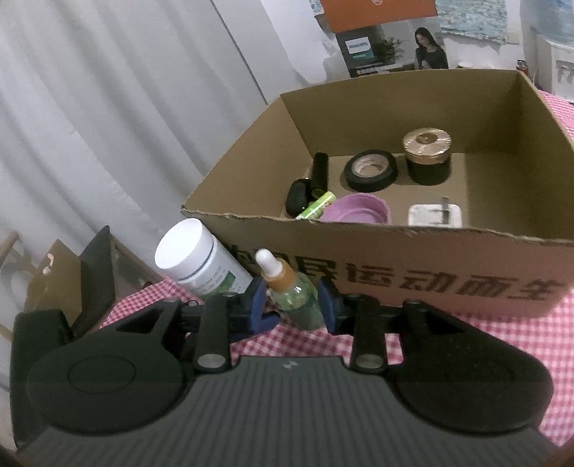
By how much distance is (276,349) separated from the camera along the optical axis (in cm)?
22.2

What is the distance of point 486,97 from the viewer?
0.710 ft

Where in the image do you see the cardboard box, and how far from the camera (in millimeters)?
(431,266), 140 millimeters

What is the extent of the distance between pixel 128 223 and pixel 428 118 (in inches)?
42.12

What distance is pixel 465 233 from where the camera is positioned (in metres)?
0.108

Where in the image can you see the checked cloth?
[514, 328]

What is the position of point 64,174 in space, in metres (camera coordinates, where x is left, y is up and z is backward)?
(0.846, 0.167, -0.718)

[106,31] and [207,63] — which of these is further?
[207,63]

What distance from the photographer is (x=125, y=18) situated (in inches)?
29.98

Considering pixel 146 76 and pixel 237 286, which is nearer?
pixel 237 286

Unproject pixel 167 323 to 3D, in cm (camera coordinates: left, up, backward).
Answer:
(3.7, -3.1, -7.0)

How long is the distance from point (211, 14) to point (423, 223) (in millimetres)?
1572

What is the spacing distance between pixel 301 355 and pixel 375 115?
281mm

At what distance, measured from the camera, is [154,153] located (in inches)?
42.16

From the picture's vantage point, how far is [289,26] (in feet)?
4.099

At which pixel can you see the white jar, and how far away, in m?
(201, 260), 0.196 m

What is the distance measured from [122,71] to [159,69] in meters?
0.184

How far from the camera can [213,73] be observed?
3.970 feet

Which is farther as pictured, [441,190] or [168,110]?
[168,110]

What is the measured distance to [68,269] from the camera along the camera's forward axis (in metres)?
0.565
